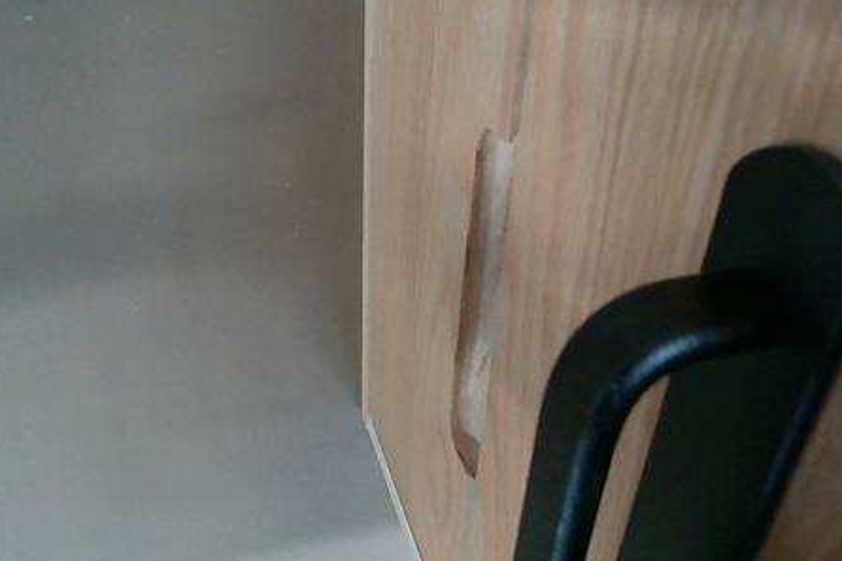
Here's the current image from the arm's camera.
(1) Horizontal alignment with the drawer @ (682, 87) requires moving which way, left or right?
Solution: right
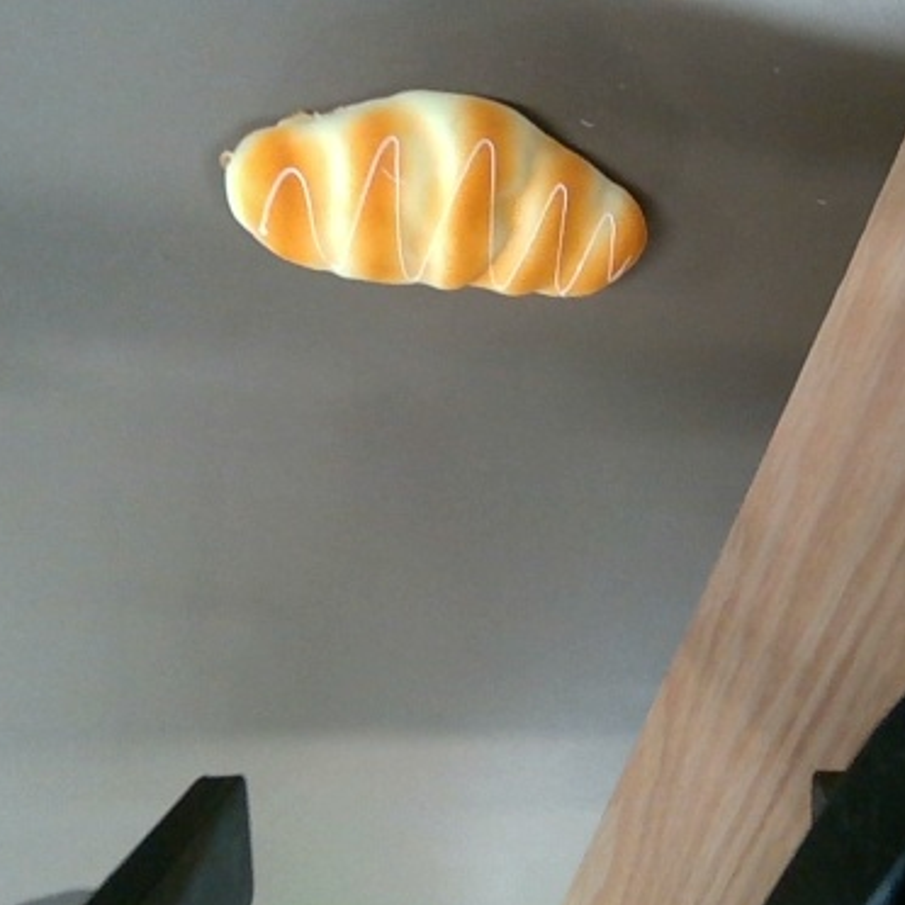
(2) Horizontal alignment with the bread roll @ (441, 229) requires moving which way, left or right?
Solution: left
